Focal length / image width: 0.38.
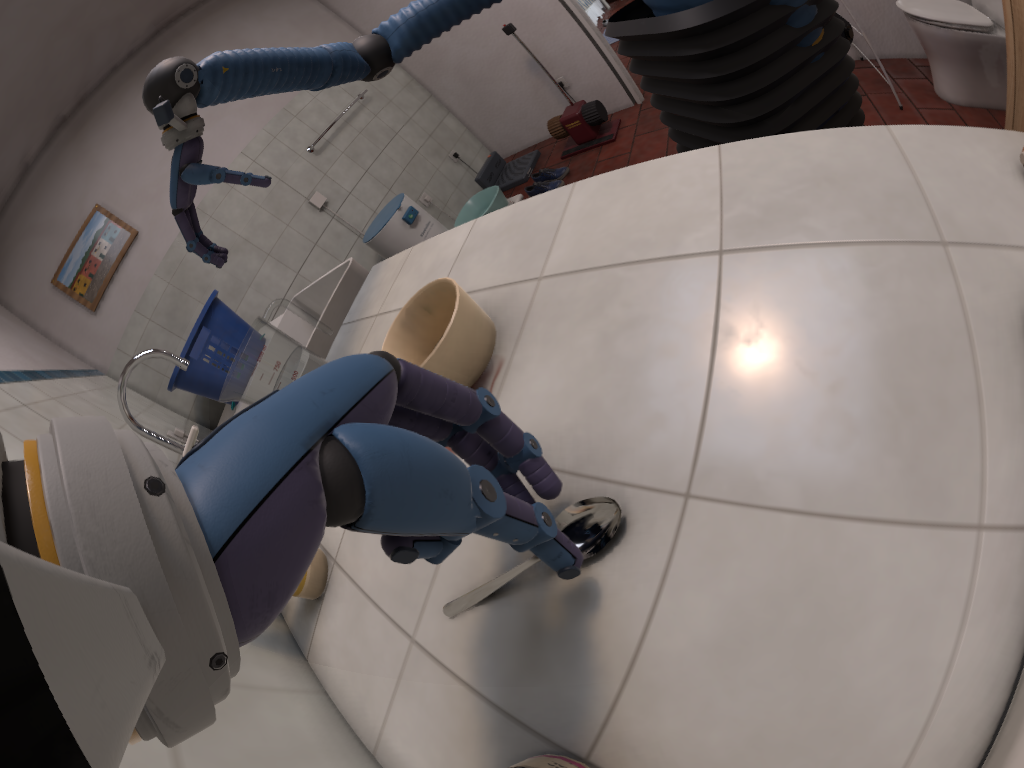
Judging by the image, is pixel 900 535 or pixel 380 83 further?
pixel 380 83

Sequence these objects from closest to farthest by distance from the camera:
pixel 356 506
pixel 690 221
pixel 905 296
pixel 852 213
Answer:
pixel 356 506, pixel 905 296, pixel 852 213, pixel 690 221

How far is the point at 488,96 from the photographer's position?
87.18 inches

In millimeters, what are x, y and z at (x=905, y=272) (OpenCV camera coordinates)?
(208, -59, 121)

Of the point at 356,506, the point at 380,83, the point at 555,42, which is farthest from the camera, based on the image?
the point at 380,83

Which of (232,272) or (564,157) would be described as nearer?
(232,272)

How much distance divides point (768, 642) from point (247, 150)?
2.48 metres

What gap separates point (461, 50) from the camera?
1.87 metres

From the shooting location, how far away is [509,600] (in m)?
0.20

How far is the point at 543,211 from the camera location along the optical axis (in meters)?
0.36

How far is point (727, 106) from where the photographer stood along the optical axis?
0.43 metres

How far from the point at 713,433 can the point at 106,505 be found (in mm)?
209

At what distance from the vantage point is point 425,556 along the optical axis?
0.14 metres

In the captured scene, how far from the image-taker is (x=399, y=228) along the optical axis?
1.76 m

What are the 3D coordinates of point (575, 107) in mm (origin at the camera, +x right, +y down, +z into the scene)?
(380, -1652, 1877)

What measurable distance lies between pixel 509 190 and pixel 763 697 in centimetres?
272.5

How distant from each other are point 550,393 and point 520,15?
99.84 inches

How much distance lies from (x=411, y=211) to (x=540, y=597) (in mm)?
1915

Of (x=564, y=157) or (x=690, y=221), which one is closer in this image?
(x=690, y=221)

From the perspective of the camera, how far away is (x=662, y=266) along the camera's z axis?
23.5cm

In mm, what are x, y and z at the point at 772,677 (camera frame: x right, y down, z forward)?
(108, 121, 100)

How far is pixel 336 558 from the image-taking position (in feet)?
1.09

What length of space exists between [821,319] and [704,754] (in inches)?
8.48
